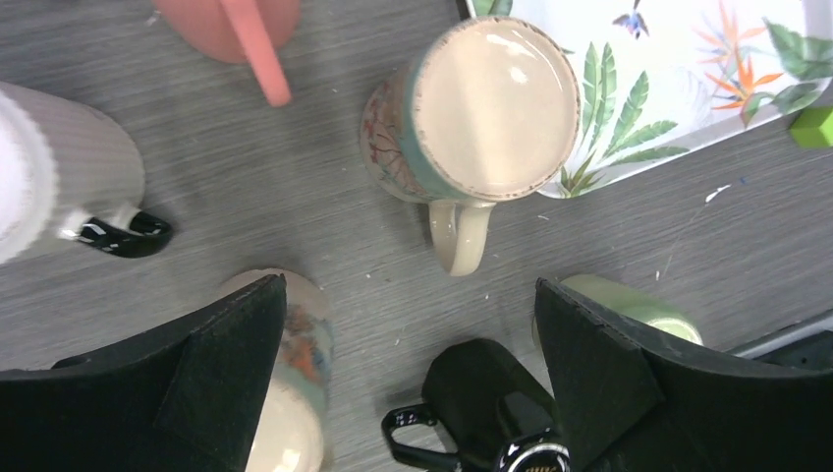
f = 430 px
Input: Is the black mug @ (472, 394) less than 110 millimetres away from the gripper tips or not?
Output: no
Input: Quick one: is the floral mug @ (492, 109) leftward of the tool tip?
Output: no
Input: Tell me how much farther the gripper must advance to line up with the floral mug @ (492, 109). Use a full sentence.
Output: Moving straight along its axis, the tool tip reaches the level of the floral mug @ (492, 109) after 67 millimetres.
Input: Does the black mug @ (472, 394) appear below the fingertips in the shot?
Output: Yes.
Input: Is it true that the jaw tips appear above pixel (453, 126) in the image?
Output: No.
